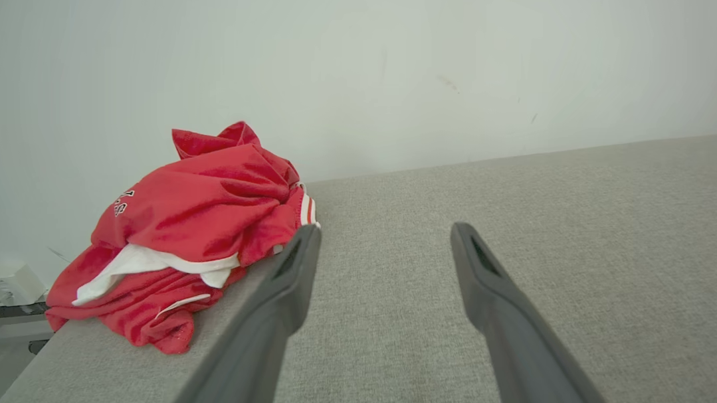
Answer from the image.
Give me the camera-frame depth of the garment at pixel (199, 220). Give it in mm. 253
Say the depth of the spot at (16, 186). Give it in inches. 27.6
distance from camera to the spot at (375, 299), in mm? 242
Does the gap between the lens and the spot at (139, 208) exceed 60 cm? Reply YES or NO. NO
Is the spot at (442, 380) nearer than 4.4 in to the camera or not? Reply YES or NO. NO
